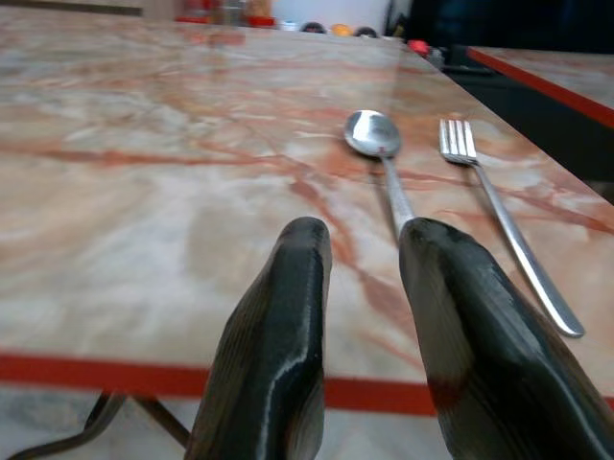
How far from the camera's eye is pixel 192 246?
17.0cm

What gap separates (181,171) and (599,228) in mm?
243

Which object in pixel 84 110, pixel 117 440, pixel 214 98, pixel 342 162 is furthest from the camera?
pixel 117 440

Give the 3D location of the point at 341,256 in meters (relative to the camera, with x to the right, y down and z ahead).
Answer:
(0.016, 0.015, 0.171)

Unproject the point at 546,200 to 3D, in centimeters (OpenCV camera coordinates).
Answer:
(15.1, -1.3, 23.6)

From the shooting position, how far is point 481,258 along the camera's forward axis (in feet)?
0.232

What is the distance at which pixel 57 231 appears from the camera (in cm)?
17.3

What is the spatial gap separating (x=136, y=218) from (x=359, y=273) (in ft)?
0.362

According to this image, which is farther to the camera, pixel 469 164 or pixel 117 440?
pixel 117 440

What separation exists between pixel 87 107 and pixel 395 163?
0.252 metres

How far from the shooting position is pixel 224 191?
0.702 feet

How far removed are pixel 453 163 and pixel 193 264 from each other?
0.648 ft

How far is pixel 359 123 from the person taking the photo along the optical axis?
27.6 centimetres

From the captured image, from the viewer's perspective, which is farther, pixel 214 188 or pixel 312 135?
pixel 312 135

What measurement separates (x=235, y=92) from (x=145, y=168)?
18.6cm

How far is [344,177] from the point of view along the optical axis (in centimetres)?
23.7

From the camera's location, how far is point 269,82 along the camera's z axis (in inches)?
17.01

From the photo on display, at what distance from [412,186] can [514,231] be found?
64mm

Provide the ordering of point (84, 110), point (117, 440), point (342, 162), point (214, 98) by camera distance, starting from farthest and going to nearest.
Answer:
point (117, 440) → point (214, 98) → point (84, 110) → point (342, 162)

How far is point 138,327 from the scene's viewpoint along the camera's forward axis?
13.3 cm

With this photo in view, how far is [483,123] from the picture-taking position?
0.362 metres

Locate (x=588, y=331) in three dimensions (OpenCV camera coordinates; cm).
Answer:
(10.8, 4.2, 14.4)

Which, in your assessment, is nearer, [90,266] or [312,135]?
[90,266]
